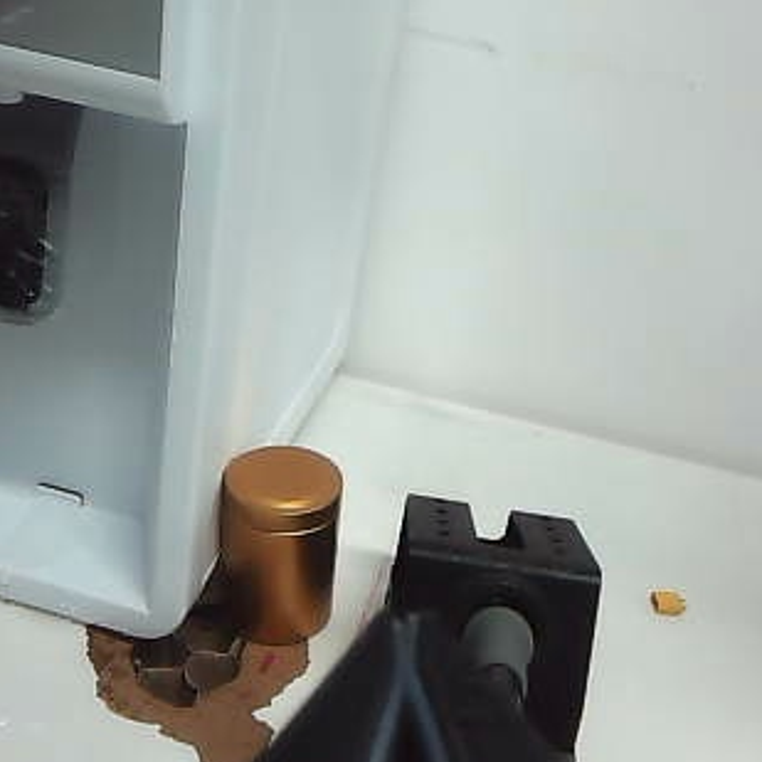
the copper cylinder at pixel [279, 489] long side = 8 centimeters
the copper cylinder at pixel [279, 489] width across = 4 centimeters
